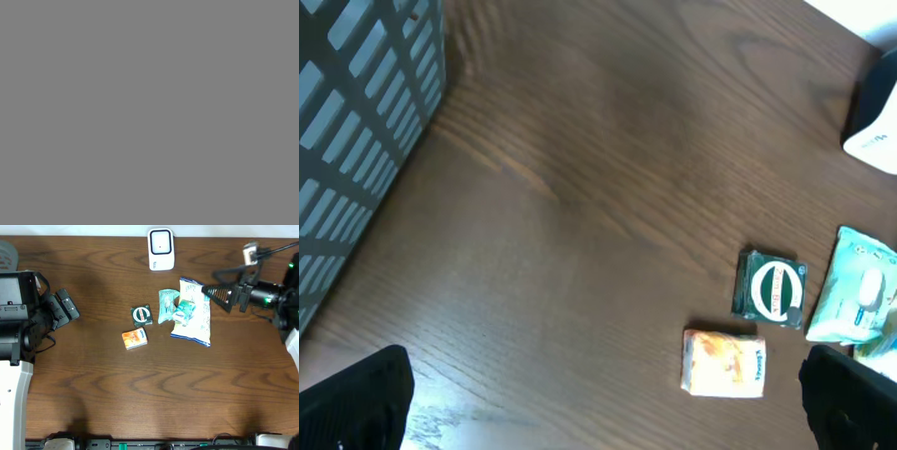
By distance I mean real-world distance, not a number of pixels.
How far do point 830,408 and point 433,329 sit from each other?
0.319m

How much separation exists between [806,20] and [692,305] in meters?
0.356

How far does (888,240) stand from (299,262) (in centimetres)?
54.0

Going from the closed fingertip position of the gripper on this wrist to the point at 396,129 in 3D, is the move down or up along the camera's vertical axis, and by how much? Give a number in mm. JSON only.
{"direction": "up", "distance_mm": 100}

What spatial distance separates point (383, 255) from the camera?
0.336 metres

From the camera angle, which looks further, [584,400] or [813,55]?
[813,55]

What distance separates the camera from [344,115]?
204 millimetres

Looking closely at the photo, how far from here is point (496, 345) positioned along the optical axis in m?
0.345

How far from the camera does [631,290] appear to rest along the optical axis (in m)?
0.376

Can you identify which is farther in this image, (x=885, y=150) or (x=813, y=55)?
(x=813, y=55)

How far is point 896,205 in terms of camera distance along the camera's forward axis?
453mm

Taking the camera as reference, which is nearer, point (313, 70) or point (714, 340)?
point (313, 70)

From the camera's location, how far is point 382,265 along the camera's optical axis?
1.099ft

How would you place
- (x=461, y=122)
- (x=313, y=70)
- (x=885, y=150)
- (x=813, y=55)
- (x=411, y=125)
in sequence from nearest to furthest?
(x=313, y=70) → (x=411, y=125) → (x=461, y=122) → (x=885, y=150) → (x=813, y=55)

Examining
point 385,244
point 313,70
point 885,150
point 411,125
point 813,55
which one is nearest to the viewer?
point 313,70

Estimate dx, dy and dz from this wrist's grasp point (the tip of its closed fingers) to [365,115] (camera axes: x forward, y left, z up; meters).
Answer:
(0.129, 0.129, 0.094)

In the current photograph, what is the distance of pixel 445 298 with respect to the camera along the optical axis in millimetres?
342

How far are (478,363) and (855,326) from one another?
34.9 centimetres

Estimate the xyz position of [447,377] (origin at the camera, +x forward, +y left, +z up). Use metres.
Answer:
(0.334, 0.124, -0.125)

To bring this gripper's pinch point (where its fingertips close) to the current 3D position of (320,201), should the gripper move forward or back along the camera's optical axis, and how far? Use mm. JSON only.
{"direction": "forward", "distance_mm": 127}

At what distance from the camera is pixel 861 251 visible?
0.403 meters

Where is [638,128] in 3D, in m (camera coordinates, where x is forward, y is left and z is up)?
(0.400, -0.040, 0.095)

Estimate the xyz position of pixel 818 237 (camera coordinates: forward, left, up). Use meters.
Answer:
(0.425, -0.234, -0.014)

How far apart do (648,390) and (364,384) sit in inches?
12.67

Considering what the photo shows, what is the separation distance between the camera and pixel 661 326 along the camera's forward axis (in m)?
0.377

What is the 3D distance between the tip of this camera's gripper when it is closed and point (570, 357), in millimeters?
275

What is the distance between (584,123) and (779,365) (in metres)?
0.304
